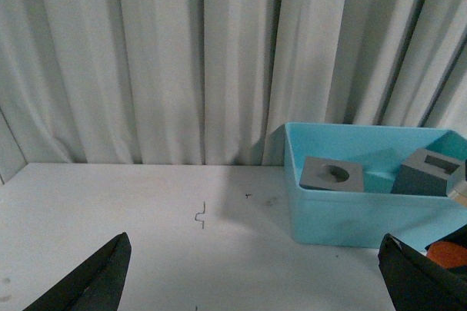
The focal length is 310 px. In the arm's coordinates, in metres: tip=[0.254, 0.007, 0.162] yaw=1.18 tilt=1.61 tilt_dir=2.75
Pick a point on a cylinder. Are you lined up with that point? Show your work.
Cylinder: pixel (445, 254)
Spot straight below the gripper: below the picture
Offset right in the picture ≈ 0.237 m
Offset up in the picture ≈ 0.167 m
Picture right, in the arm's axes = (cos(yaw), sin(yaw)) = (cos(1.18), sin(1.18)) = (0.381, 0.925)
Picture up, in the arm's axes = (-sin(yaw), cos(yaw)) = (-0.925, 0.381)
Move = offset right · picture right + offset up · picture up = 0.237 · (0.381, 0.925) + 0.167 · (-0.925, 0.381) = (-0.064, 0.283) m
Target = tip + move = (0.254, 0.007) + (-0.064, 0.283) = (0.190, 0.290) m
Distance to move = √((-0.064)² + 0.283²) = 0.290 m
Lined up (within 0.02 m)? 0.290 ≥ 0.02, so no
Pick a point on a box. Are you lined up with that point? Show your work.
Box: pixel (359, 210)
Spot straight below the gripper: below the picture
Offset right in the picture ≈ 0.182 m
Offset up in the picture ≈ 0.259 m
Picture right, in the arm's axes = (cos(yaw), sin(yaw)) = (cos(1.18), sin(1.18)) = (0.381, 0.925)
Picture up, in the arm's axes = (-sin(yaw), cos(yaw)) = (-0.925, 0.381)
Move = offset right · picture right + offset up · picture up = 0.182 · (0.381, 0.925) + 0.259 · (-0.925, 0.381) = (-0.170, 0.267) m
Target = tip + move = (0.254, 0.007) + (-0.170, 0.267) = (0.084, 0.274) m
Distance to move = √((-0.170)² + 0.267²) = 0.317 m
Lined up (within 0.02 m)? 0.317 ≥ 0.02, so no
